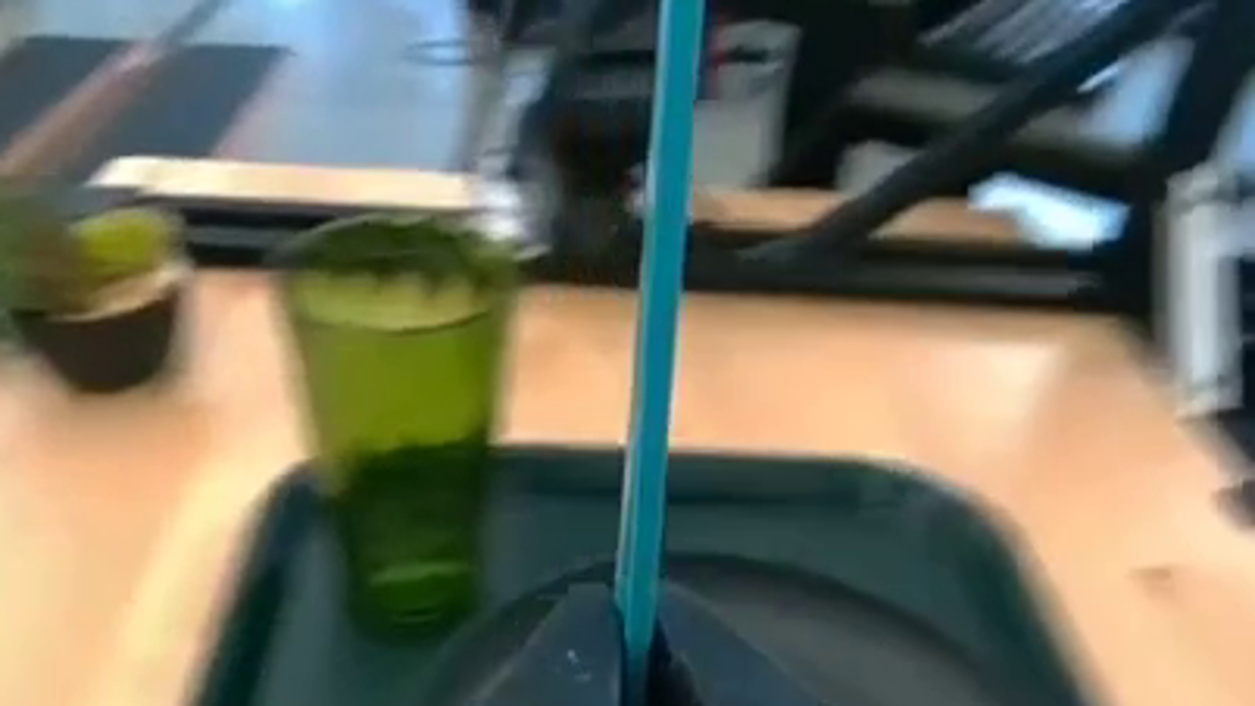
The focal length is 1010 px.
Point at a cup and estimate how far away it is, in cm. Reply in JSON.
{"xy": [398, 279], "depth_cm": 41.3}
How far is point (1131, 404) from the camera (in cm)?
60.1
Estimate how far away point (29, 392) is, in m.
0.570
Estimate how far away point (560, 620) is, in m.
0.096
